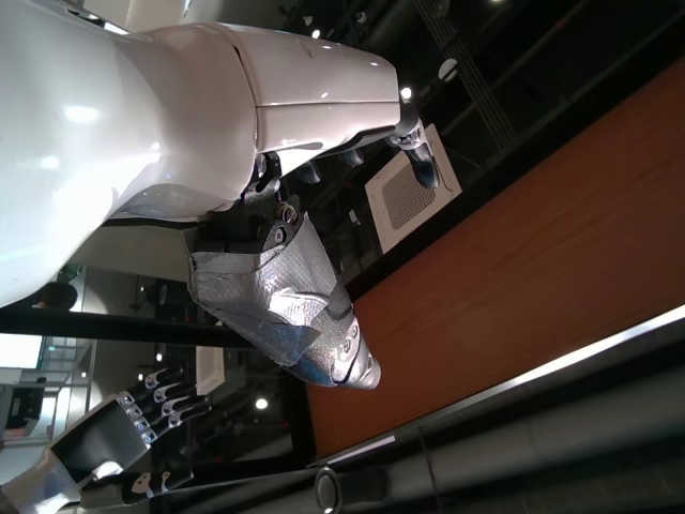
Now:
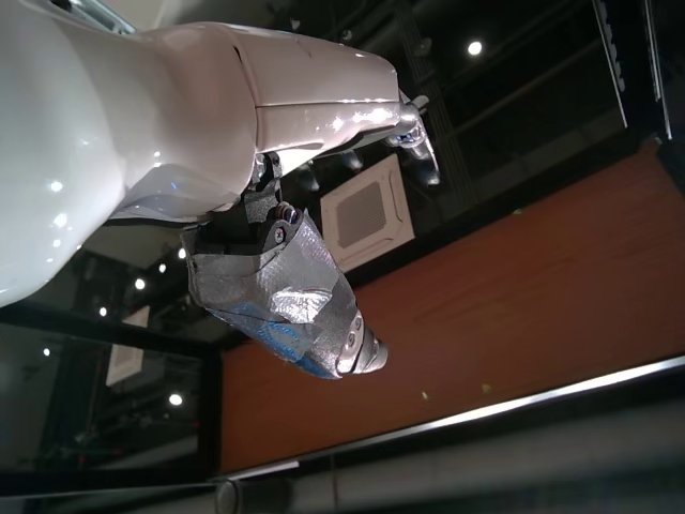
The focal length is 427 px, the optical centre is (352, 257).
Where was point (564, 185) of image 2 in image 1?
[643, 82]
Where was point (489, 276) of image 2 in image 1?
[570, 204]
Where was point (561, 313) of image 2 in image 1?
[666, 225]
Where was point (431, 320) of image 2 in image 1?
[512, 265]
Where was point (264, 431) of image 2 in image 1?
[354, 411]
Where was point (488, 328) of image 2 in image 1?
[579, 259]
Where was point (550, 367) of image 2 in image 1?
[664, 288]
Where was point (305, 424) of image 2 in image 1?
[394, 398]
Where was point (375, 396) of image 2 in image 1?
[464, 356]
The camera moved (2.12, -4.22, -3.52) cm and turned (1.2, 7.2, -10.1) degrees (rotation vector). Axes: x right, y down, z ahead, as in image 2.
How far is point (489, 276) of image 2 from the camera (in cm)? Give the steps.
Same point in image 1: (570, 204)
Lens distortion: small
Without the rotation = (570, 204) rotated by (-1.2, -7.2, 10.1) degrees = (511, 248)
Disparity in y = 248 − 276 = -28 px
Pixels from centre = 248 − 257 = -9 px
Depth = (focal length × move down − pixels from centre × move ahead) ÷ disparity = (427 × (-4.22) − (-9) × (-3.52)) ÷ (-28) = (-1801.94 − 31.68) ÷ (-28) = -1833.62 ÷ (-28) = 65.5 cm
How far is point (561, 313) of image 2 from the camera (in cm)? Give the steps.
Same point in image 1: (666, 225)
Lens distortion: small
Without the rotation = (666, 225) rotated by (-1.2, -7.2, 10.1) degrees = (590, 283)
Disparity in y = 283 − 313 = -30 px
Pixels from centre = 283 − 257 = 26 px
Depth = (focal length × move down − pixels from centre × move ahead) ÷ disparity = (427 × (-4.22) − 26 × (-3.52)) ÷ (-30) = (-1801.94 − (-91.52)) ÷ (-30) = -1710.42 ÷ (-30) = 57.0 cm
